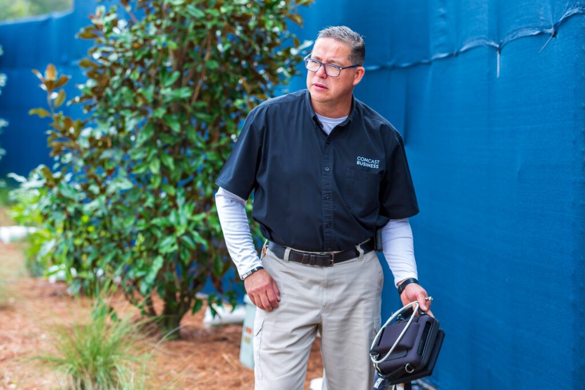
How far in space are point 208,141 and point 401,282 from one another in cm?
387

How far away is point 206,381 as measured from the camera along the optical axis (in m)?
8.09

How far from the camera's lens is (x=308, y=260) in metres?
5.06

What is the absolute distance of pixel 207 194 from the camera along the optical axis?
8.52 metres

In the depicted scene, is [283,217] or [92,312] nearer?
[283,217]

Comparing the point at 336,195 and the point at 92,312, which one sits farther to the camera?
the point at 92,312

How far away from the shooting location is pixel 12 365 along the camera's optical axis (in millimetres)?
8180

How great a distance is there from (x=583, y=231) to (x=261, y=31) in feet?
14.0

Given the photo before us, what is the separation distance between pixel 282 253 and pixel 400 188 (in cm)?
58

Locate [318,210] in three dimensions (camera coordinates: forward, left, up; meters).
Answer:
(4.96, -0.10, -0.06)

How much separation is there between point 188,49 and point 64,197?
138 cm

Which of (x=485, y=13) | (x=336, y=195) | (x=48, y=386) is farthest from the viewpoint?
(x=48, y=386)

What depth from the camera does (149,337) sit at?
30.8ft

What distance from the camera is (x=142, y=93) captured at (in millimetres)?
8266

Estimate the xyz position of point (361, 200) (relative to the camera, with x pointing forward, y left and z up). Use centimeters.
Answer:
(507, -27, -2)

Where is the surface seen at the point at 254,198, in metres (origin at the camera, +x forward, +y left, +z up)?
(5.23, 0.16, -0.01)

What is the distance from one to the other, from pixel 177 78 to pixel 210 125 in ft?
1.34

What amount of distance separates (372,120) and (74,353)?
3.00 metres

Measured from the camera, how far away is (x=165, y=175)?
9.00 meters

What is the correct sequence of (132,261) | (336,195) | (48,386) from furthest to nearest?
1. (132,261)
2. (48,386)
3. (336,195)

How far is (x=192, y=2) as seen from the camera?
26.1 feet

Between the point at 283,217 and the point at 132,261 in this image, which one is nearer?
the point at 283,217

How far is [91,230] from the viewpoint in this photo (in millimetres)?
9531
